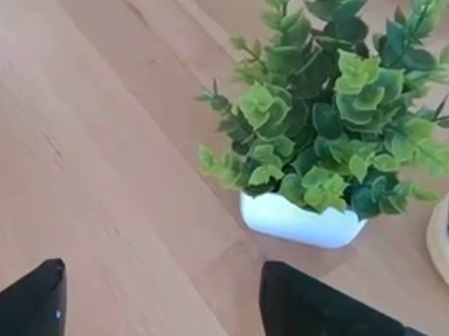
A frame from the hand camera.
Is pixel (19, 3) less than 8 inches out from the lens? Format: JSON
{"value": false}
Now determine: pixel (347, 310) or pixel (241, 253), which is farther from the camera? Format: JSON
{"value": "pixel (241, 253)"}
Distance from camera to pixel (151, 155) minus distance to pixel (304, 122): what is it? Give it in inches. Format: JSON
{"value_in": 5.0}
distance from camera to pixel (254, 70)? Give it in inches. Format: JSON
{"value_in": 9.4}
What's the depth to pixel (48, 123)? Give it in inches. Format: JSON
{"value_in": 14.6}
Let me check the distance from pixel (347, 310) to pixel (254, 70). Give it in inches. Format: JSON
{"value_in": 6.6}
